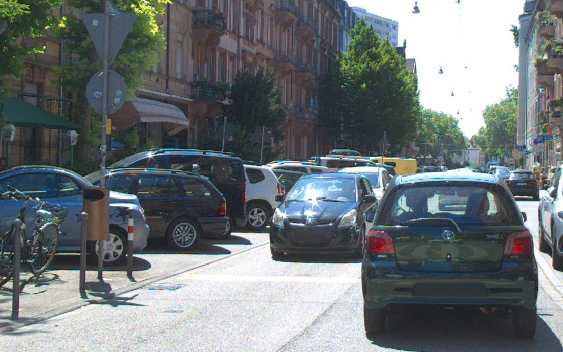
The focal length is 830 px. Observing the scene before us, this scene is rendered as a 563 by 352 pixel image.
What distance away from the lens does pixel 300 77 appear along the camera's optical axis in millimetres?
63068

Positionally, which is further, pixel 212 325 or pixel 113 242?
pixel 113 242

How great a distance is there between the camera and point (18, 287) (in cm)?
1062

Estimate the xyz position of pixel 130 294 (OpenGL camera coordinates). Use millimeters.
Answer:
(-1939, -1459, -10754)

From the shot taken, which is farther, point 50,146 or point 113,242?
point 50,146

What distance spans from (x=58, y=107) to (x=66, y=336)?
22.7 m

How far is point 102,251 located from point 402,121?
60.2 meters

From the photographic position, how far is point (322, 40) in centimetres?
7594

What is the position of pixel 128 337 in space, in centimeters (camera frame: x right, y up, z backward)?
(-141, -142, -771)

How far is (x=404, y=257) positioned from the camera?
23.7ft

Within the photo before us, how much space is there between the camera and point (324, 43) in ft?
250

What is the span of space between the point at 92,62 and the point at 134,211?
543 inches

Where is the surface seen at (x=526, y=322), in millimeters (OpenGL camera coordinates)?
(2248, -1282, -7504)

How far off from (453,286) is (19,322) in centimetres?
446

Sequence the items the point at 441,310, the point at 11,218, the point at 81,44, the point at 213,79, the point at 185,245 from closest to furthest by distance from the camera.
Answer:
the point at 441,310
the point at 11,218
the point at 185,245
the point at 81,44
the point at 213,79

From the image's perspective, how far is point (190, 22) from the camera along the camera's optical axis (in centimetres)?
4218

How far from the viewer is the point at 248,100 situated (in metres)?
45.0

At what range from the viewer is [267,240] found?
18676 millimetres

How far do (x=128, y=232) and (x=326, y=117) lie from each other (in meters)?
65.7

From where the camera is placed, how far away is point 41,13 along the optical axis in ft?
52.3

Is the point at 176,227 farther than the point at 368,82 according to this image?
No

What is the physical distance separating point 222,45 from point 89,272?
33960mm

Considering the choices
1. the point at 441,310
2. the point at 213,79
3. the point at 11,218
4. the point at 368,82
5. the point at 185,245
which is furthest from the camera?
the point at 368,82
